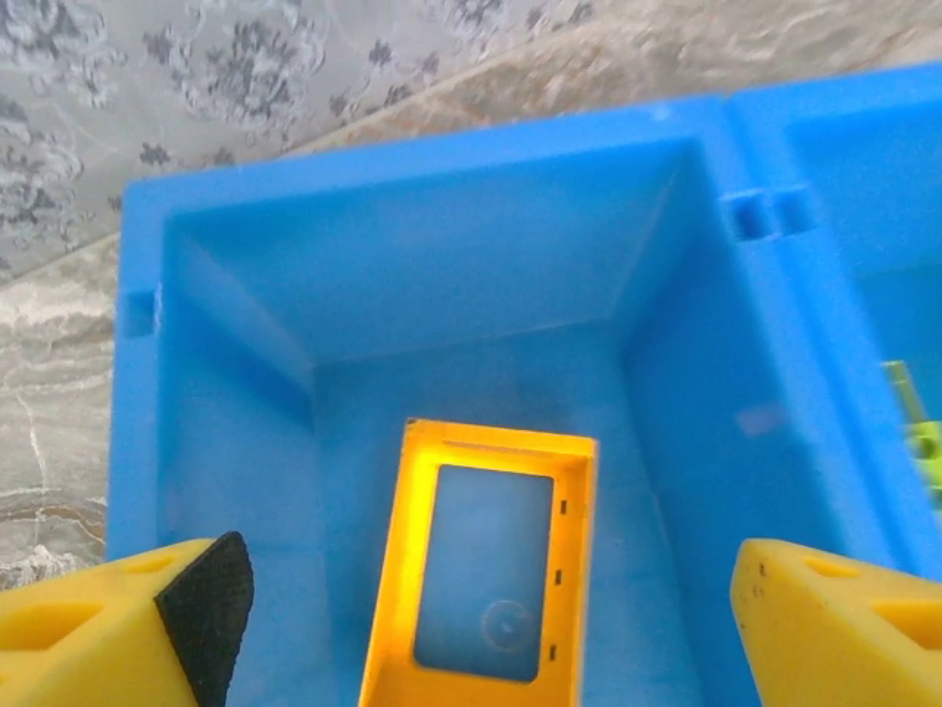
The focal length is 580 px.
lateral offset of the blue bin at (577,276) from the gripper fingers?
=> 0.031 m to the right
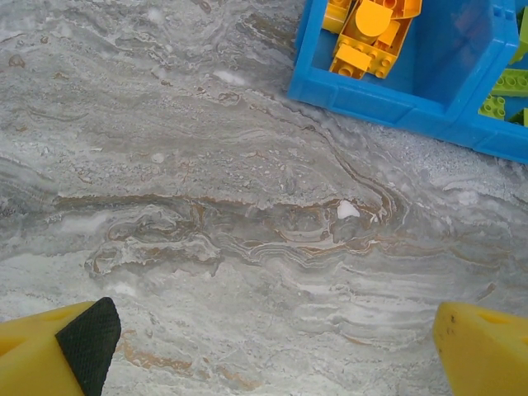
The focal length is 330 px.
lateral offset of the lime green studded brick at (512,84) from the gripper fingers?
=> 0.281 m to the right
